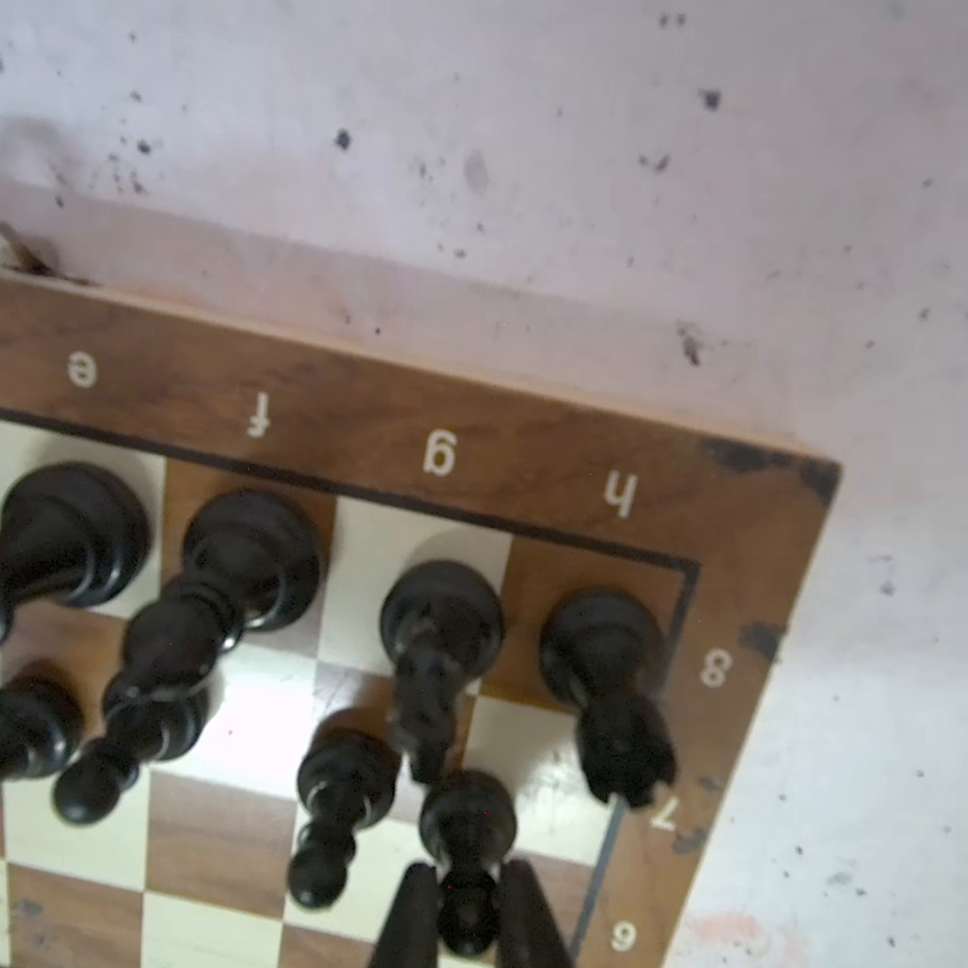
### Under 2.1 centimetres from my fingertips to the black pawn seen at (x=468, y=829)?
Yes

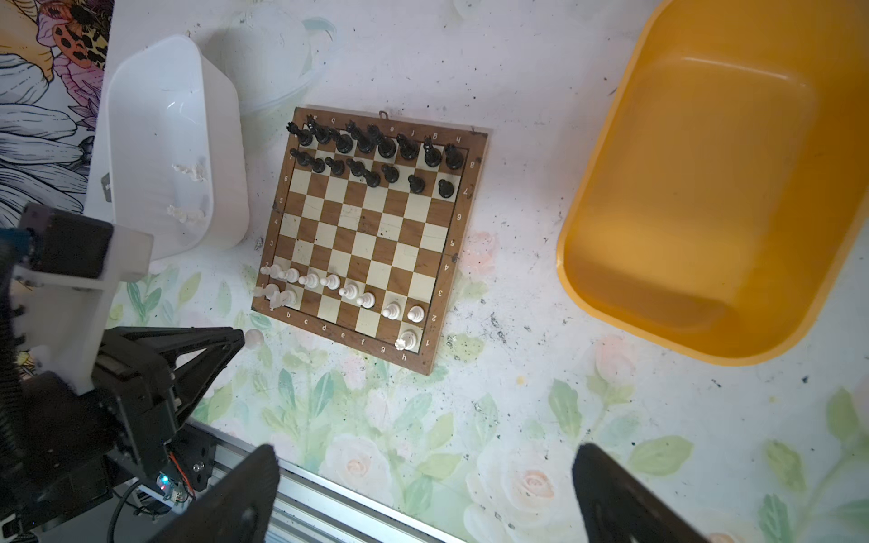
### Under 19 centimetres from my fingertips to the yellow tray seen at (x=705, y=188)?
No

